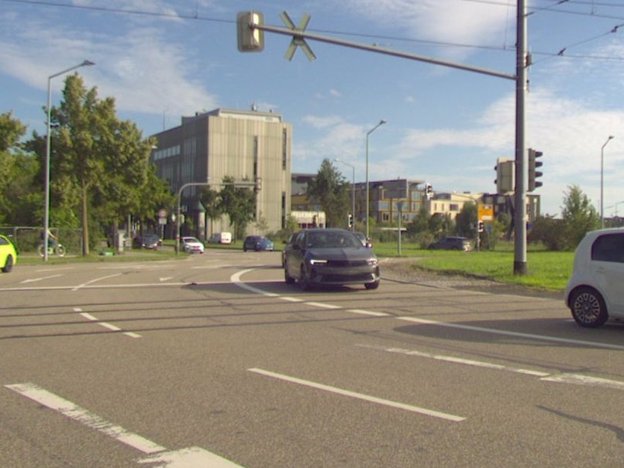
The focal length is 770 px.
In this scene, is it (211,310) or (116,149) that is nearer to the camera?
(211,310)

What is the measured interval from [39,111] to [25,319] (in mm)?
35449

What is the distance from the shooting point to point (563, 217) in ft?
253

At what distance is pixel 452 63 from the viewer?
19.7m

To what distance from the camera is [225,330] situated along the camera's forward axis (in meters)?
11.4

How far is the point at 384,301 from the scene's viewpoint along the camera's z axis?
1590 cm

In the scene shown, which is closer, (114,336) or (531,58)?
(114,336)

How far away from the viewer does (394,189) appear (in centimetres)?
5025

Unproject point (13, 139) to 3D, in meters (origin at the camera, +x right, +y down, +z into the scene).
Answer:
(-13.70, -4.29, 36.39)

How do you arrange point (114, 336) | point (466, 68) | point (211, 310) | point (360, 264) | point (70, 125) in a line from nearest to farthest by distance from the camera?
point (114, 336)
point (211, 310)
point (360, 264)
point (466, 68)
point (70, 125)

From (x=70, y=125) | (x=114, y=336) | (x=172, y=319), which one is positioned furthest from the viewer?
(x=70, y=125)

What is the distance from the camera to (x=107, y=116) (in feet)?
147

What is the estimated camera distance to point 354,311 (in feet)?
46.6

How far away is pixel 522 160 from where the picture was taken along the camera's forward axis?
2031cm

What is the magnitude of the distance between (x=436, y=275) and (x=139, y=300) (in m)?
9.87

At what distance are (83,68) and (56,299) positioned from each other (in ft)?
83.9

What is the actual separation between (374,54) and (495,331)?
9.88 meters

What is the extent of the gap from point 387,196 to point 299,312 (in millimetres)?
37440

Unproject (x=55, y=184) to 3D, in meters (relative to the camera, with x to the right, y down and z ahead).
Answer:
(-14.38, -2.77, 44.34)

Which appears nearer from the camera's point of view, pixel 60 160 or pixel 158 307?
pixel 158 307

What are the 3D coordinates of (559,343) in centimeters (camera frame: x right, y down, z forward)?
(314, 135, 967)

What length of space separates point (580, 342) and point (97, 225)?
63158 mm

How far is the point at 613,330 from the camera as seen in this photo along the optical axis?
10.8 metres
